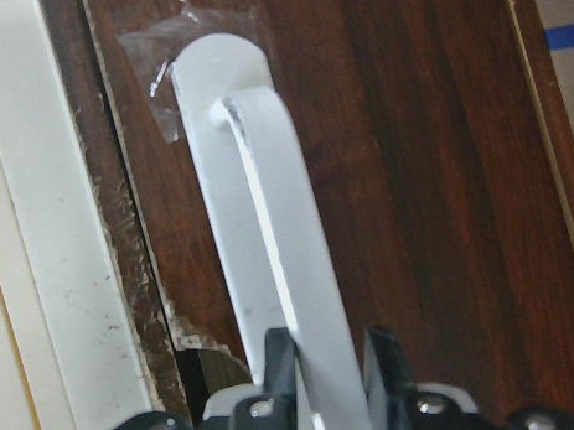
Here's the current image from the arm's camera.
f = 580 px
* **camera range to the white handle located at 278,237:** 0.15 metres
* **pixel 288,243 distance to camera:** 0.15 metres
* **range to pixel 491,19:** 0.26 metres
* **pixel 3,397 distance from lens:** 0.21 metres
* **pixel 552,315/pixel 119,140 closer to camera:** pixel 119,140
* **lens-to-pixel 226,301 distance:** 0.22 metres
